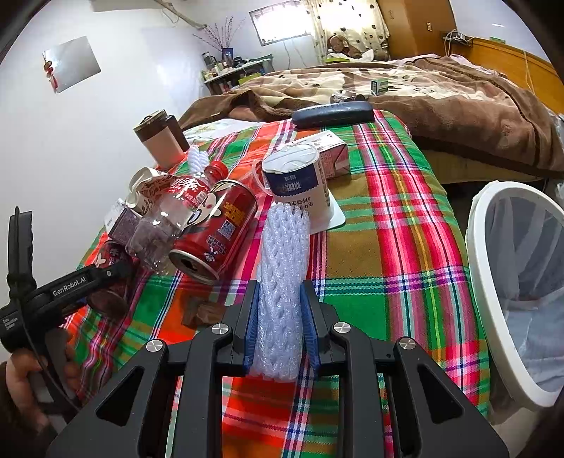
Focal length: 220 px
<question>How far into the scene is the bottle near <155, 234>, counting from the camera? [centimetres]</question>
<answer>The range from the camera to the bottle near <155, 234> is 17.6 centimetres.</answer>
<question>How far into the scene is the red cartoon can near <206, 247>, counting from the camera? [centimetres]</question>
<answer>The range from the camera to the red cartoon can near <206, 247> is 15.2 centimetres.</answer>
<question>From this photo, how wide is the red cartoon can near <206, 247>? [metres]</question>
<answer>The width of the red cartoon can near <206, 247> is 0.047 metres.</answer>
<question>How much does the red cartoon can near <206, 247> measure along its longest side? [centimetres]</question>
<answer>In real life, the red cartoon can near <206, 247> is about 9.4 centimetres long.</answer>
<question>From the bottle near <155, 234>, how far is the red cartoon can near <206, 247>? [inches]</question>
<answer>The estimated distance from the red cartoon can near <206, 247> to the bottle near <155, 234> is 2.5 inches.</answer>
